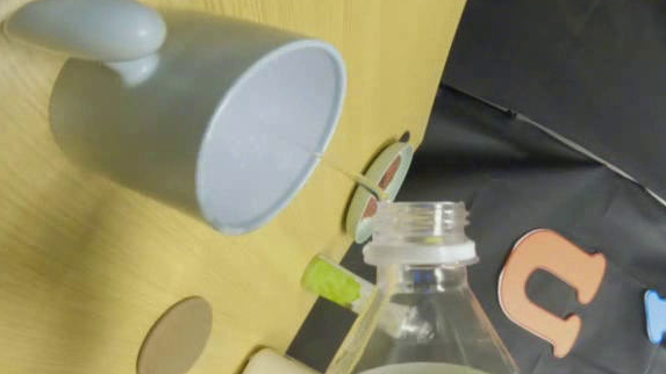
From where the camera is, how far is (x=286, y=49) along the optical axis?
11.9cm

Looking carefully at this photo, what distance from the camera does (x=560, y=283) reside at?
29.37 inches

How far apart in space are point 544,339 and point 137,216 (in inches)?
33.97

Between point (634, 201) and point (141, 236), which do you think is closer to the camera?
point (141, 236)

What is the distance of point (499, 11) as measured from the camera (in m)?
0.724

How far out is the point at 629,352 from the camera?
654 mm

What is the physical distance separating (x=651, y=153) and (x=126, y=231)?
1104mm

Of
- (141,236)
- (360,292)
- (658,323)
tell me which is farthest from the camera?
(658,323)

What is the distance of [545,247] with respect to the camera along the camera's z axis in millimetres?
781

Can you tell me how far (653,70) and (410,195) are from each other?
27.38 inches

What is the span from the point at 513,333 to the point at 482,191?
39.7 cm

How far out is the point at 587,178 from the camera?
0.836 m

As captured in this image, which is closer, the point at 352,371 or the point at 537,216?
the point at 352,371

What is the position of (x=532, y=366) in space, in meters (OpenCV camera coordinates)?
(0.450, 0.460, 0.671)

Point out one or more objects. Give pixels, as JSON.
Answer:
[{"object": "pale blue mug", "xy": [197, 116]}, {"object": "round brown coaster", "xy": [174, 342]}, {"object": "light wooden tabletop", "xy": [22, 319]}]

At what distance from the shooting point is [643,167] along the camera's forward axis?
78.2cm

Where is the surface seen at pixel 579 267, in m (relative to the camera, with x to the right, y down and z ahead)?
(0.602, 0.204, 0.758)

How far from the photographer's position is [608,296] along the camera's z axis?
2.380 ft
